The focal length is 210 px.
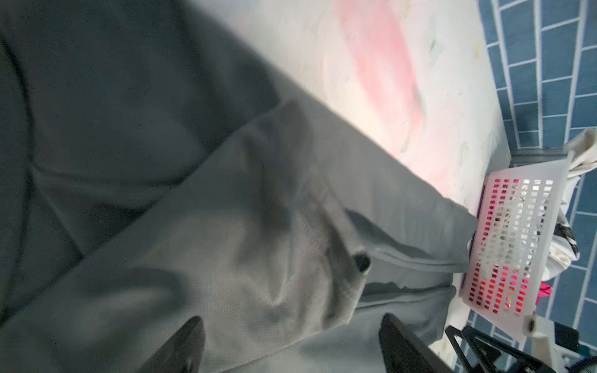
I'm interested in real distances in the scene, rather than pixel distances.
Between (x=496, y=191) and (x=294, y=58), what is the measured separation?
52.1cm

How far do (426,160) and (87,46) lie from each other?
0.309 meters

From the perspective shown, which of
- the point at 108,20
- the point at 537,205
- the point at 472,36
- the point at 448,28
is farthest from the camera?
the point at 537,205

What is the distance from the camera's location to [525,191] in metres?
0.391

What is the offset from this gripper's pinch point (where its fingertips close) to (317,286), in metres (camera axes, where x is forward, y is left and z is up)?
(0.042, -0.018, 0.000)

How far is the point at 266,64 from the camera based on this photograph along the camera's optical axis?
0.119m

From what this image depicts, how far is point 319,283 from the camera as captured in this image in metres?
0.136

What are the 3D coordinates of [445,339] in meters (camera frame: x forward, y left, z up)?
(0.475, -0.355, -0.290)

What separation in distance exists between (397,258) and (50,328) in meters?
0.261

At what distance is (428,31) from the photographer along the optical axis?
219mm

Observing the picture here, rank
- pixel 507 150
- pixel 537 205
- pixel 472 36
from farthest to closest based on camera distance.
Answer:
pixel 507 150 > pixel 537 205 > pixel 472 36

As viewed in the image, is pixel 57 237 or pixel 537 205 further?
pixel 537 205

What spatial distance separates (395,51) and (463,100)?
0.650 feet

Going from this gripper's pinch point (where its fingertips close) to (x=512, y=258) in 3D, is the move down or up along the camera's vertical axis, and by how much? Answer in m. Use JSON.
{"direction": "down", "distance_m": 0.046}

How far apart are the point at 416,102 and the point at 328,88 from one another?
13.7 cm

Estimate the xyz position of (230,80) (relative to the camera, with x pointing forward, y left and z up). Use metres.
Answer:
(0.109, 0.032, 0.060)

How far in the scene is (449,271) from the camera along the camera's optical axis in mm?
365

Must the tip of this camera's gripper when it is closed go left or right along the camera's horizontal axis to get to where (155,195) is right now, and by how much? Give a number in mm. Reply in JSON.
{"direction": "left", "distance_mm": 61}

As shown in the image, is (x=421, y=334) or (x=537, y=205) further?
(x=537, y=205)

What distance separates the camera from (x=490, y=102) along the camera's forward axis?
38.7cm

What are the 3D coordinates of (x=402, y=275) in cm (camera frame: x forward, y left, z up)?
(26.1, -14.0, -8.4)

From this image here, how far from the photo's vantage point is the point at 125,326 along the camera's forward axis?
95 millimetres

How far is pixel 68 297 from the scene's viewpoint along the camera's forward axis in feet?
0.266

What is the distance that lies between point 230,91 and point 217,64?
12 millimetres

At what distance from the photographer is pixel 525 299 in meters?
0.373

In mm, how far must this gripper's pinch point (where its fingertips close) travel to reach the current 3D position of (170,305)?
60
